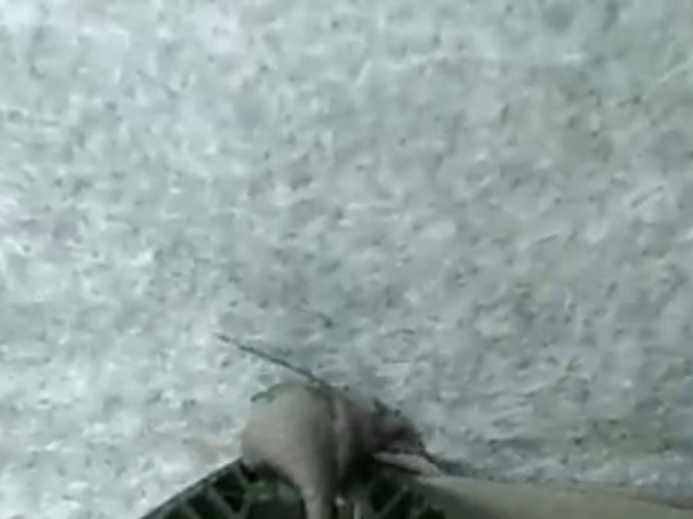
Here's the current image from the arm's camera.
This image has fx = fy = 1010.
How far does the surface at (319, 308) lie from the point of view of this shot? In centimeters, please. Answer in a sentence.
The surface at (319, 308) has a depth from the camera of 11.4 cm.
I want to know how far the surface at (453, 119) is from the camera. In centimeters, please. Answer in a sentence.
The distance between the lens and the surface at (453, 119) is 10.6 cm.
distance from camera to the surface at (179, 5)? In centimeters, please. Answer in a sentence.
Along the camera's viewing axis, the surface at (179, 5) is 10.6 cm out.
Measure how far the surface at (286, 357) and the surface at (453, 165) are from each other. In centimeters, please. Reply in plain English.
Straight-line distance, the surface at (286, 357) to the surface at (453, 165): 2.9 cm.
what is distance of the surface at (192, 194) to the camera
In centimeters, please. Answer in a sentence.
The surface at (192, 194) sits 11.1 cm from the camera.
